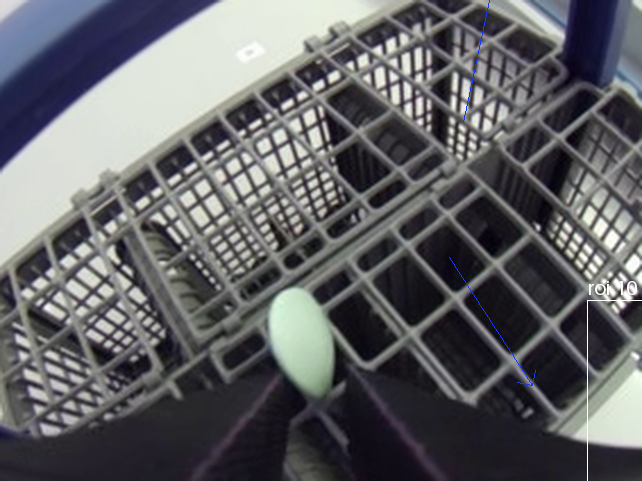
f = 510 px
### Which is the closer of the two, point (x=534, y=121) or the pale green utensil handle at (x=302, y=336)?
That would be the pale green utensil handle at (x=302, y=336).

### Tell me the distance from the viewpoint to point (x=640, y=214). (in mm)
The depth is 128mm.

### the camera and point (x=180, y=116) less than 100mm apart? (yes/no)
no

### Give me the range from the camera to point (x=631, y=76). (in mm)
The depth is 293mm.

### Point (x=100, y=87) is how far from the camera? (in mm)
376mm, roughly.

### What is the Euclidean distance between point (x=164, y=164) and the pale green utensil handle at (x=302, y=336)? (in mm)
That's roughly 88mm.

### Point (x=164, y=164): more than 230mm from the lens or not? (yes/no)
no

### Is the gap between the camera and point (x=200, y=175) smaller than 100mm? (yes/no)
no

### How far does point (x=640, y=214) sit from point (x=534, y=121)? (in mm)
approx 43mm

